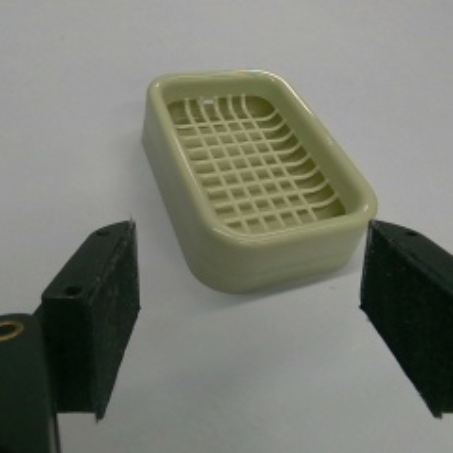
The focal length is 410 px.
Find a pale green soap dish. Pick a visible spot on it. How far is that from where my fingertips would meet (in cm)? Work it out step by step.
Where the fingertips would meet: at (242, 253), depth ~ 11.4 cm
Pale green soap dish: at (270, 201), depth ~ 19.4 cm
Forward = object depth - fingertip depth = 19.4 - 11.4 = 8.0 cm
Right of the fingertips ~ 2.0 cm
Down from the fingertips ~ -2.0 cm
Total distance = sqrt(forward**2 + right**2 + down**2) = sqrt(8.0**2 + 2.0**2 + (-2.0)**2) = 8.5 cm
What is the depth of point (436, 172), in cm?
25.5
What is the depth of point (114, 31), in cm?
31.0
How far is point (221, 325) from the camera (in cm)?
16.9
